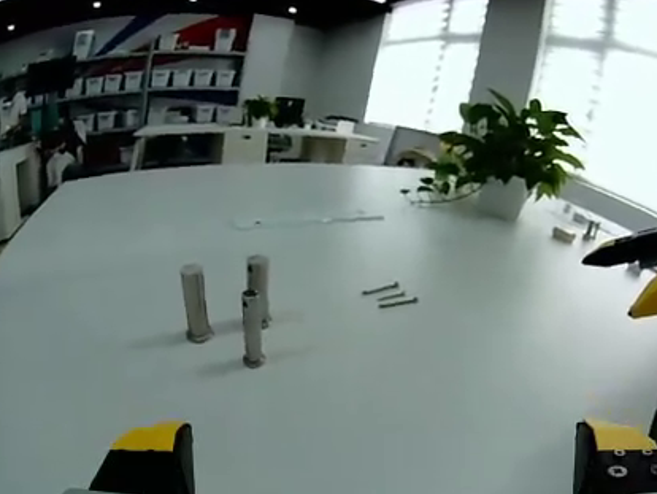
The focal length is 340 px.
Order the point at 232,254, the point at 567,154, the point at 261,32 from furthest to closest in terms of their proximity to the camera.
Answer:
the point at 261,32, the point at 567,154, the point at 232,254

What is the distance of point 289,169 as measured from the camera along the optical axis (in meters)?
1.071

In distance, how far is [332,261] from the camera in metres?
0.449

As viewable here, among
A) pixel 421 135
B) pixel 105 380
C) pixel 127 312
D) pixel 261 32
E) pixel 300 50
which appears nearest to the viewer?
pixel 105 380

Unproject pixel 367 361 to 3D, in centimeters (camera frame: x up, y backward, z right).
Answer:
(-9.6, -27.0, 3.1)

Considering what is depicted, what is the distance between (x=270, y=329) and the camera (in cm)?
29.9

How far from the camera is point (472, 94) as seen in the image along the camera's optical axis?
277.6 cm

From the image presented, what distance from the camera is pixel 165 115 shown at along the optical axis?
4432 millimetres

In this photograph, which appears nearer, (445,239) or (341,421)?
(341,421)

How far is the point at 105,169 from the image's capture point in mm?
3993

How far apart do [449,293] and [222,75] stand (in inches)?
213.07

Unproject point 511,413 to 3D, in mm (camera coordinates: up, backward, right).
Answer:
(-132, -215, 144)

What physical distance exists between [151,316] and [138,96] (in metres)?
5.384

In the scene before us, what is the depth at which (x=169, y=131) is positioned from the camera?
9.516ft

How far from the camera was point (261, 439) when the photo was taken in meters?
0.188

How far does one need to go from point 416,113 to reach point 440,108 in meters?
0.385

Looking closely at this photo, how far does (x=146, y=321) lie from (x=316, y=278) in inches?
7.92

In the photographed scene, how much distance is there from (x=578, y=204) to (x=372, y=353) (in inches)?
99.70

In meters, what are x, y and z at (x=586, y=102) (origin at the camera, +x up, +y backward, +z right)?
(1.177, -1.818, 1.868)

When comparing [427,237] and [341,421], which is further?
[427,237]

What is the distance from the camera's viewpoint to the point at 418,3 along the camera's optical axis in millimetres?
3373

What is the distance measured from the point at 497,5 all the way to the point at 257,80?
3.942 m

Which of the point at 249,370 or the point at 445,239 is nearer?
the point at 249,370
